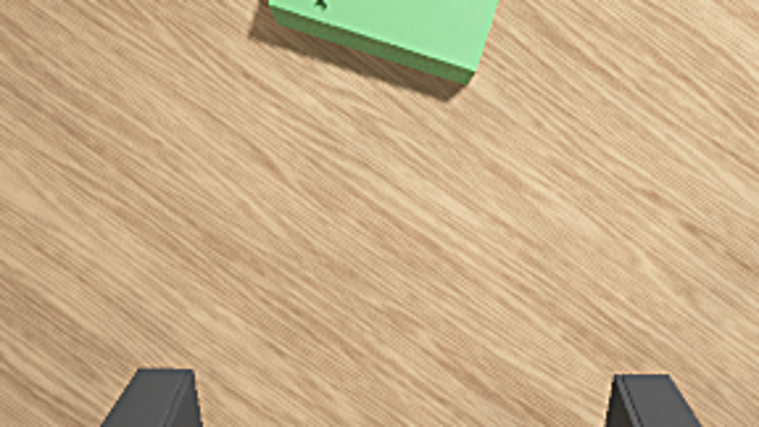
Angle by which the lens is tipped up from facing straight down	2°
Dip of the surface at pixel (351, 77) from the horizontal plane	0°
